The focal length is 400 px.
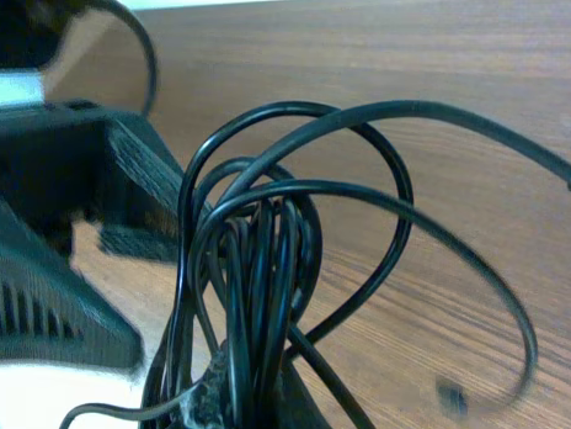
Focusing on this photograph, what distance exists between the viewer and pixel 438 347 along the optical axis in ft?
0.996

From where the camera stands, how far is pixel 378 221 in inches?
14.89

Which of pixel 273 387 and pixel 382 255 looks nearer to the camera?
pixel 273 387

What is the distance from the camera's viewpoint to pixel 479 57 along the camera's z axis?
17.36 inches

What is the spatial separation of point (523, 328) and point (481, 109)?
0.217 metres

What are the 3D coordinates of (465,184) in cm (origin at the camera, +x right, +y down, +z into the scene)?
(16.0, -2.7, 36.6)

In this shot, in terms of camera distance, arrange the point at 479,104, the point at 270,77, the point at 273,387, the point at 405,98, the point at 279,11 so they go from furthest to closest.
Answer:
1. the point at 279,11
2. the point at 270,77
3. the point at 405,98
4. the point at 479,104
5. the point at 273,387

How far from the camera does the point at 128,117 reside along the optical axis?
0.546 ft

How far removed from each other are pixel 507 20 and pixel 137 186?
0.468m

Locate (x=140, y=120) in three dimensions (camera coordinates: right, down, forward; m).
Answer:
(-0.063, -0.041, 0.169)

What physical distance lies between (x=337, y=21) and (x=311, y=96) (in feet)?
0.492

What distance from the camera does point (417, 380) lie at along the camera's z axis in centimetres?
29.6

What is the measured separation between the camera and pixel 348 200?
40.2cm

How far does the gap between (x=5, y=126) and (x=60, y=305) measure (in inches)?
2.88

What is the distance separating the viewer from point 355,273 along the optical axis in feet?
1.177

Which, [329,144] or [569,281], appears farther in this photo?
[329,144]

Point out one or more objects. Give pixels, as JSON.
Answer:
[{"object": "cables", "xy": [275, 227]}]

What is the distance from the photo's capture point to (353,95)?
1.577ft
